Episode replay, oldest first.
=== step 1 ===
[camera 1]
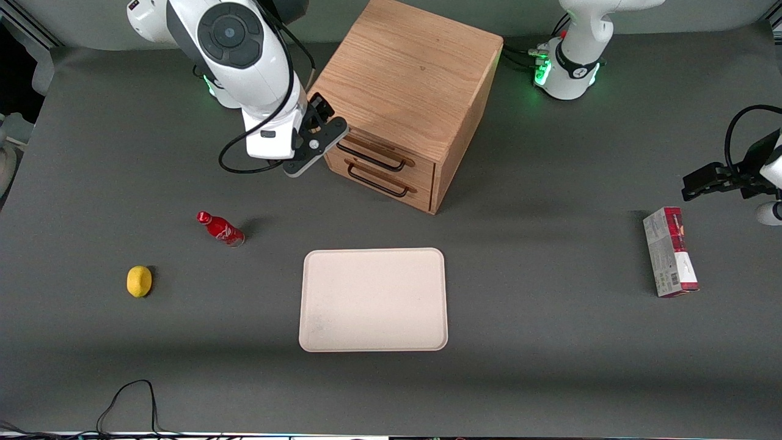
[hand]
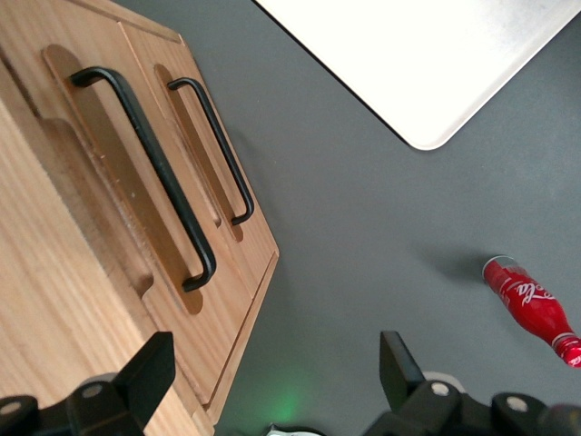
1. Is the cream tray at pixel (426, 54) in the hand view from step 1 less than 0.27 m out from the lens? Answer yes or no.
no
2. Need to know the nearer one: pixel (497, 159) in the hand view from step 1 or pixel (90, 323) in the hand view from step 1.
For pixel (497, 159) in the hand view from step 1 versus pixel (90, 323) in the hand view from step 1, closer to the camera is pixel (90, 323) in the hand view from step 1.
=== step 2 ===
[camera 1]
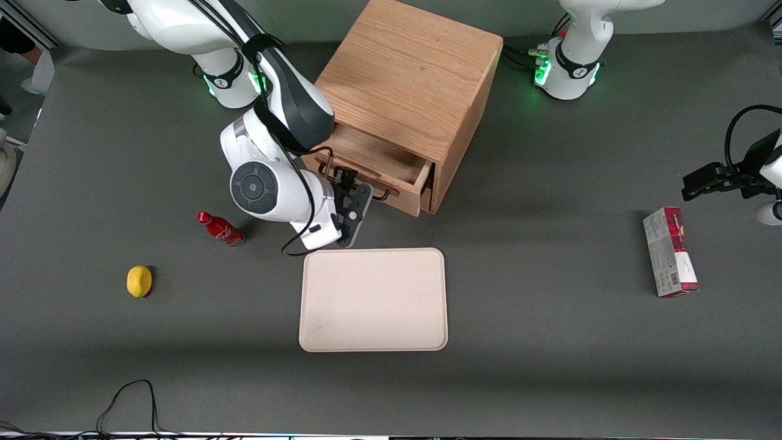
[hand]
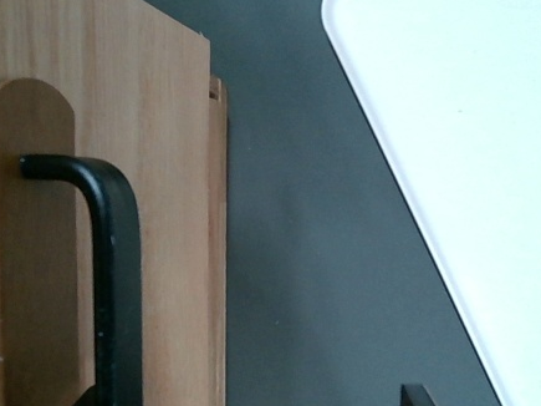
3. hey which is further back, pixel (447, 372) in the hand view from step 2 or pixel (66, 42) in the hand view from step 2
Between pixel (447, 372) in the hand view from step 2 and pixel (66, 42) in the hand view from step 2, the object deeper in the scene is pixel (447, 372) in the hand view from step 2.
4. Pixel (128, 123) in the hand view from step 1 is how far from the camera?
Looking through the camera, pixel (128, 123) in the hand view from step 1 is about 0.269 m away.
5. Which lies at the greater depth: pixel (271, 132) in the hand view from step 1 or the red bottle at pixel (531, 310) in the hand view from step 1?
Of pixel (271, 132) in the hand view from step 1 and the red bottle at pixel (531, 310) in the hand view from step 1, the one sitting further away is pixel (271, 132) in the hand view from step 1.
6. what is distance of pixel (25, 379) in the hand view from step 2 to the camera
Looking through the camera, pixel (25, 379) in the hand view from step 2 is about 0.142 m away.
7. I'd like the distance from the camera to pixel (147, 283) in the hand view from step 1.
The scene depth at pixel (147, 283) in the hand view from step 1 is 0.235 m.
